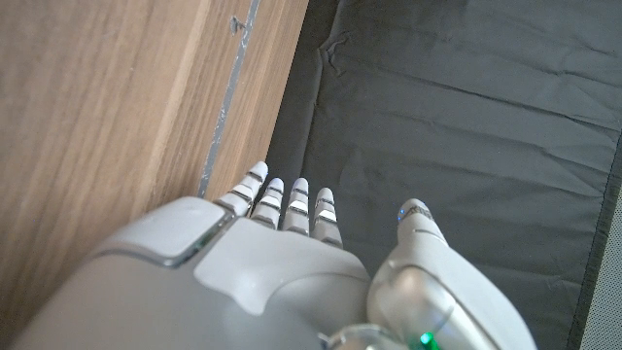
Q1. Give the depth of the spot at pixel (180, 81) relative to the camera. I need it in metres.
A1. 0.159 metres

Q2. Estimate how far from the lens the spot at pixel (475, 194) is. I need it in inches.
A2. 20.1 inches

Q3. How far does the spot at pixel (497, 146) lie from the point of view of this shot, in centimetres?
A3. 51.4 centimetres

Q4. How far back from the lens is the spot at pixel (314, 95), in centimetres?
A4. 50.9 centimetres

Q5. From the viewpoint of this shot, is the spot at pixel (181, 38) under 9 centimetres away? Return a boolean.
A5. False

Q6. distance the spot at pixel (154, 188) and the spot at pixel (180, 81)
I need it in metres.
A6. 0.075 metres

